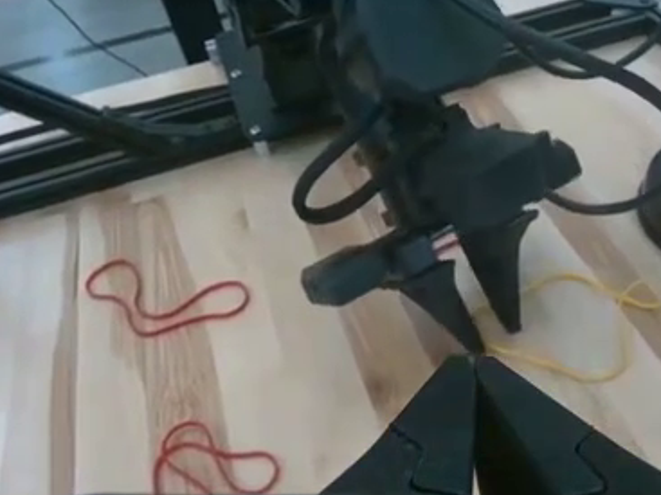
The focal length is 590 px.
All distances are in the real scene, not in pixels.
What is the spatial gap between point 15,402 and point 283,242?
0.680 ft

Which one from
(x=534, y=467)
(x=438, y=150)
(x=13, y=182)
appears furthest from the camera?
(x=13, y=182)

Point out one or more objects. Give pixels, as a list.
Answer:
- yellow band (616, 362)

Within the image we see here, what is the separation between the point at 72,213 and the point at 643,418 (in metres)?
0.476

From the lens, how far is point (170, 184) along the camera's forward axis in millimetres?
545

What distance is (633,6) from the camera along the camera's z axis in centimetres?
58.7

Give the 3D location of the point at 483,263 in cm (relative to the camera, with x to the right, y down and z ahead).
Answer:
(9.6, 1.0, 35.8)

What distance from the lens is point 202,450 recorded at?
1.165 ft

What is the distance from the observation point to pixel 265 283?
440 mm

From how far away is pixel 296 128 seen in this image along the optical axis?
1.787 feet

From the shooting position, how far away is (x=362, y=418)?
0.348m

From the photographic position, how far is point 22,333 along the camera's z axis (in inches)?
17.75

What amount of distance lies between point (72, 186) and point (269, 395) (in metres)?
0.296

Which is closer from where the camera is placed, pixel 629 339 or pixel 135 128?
pixel 629 339

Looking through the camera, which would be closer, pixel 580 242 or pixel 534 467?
pixel 534 467

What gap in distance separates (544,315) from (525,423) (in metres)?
0.321

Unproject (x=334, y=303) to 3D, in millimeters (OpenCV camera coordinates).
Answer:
(3, 29, 304)

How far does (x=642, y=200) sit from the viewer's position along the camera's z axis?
383mm
